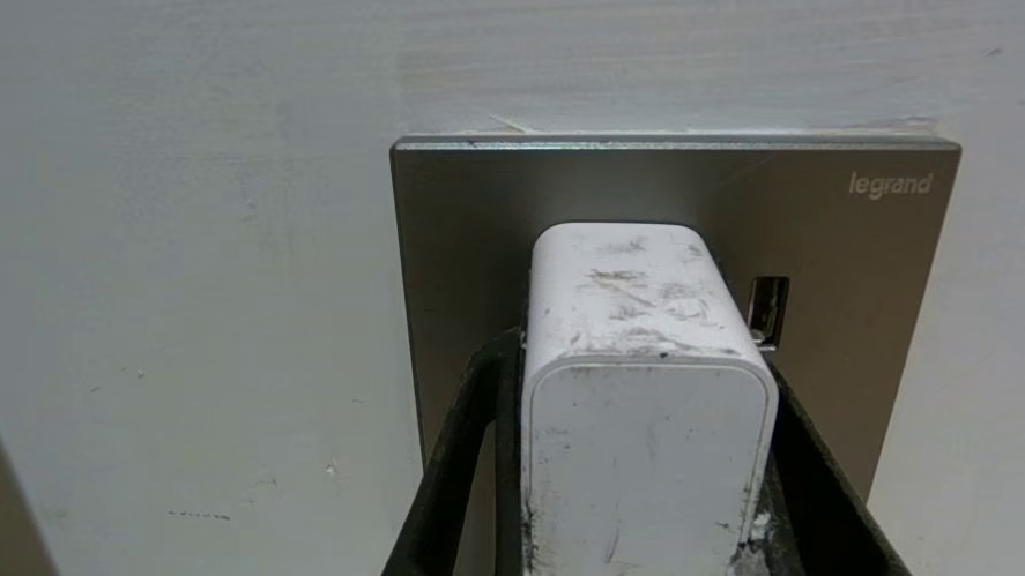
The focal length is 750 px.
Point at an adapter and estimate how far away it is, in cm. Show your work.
Pixel: (647, 521)
Opposite edges: (521, 465), (765, 465)
Apparent size = 765 - 521 = 244 px
Physical size ~ 3.0 cm
Depth = focal length * physical size / apparent size = 750 * 3.0 / 244 = 9.2 cm
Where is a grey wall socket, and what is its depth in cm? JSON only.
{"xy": [853, 267], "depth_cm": 12.4}
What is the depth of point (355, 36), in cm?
11.5
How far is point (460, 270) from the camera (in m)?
0.123
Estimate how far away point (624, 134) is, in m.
0.121
